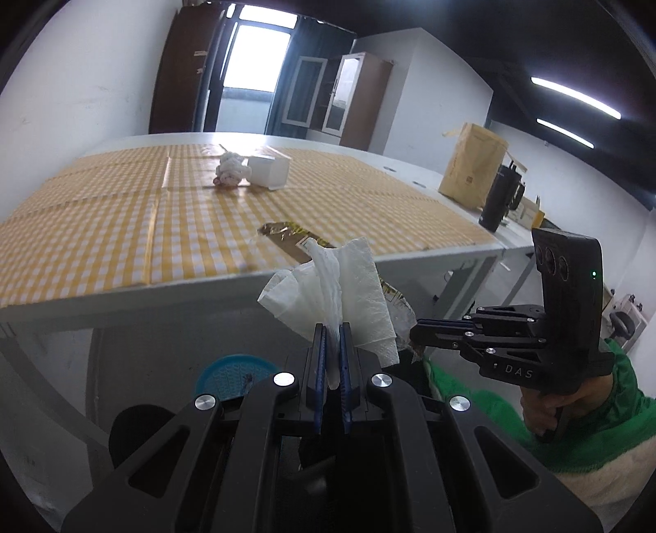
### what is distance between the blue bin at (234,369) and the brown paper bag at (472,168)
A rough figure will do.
110 cm.

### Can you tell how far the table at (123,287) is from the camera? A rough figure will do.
17 cm.

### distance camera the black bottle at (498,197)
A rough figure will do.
64 cm.

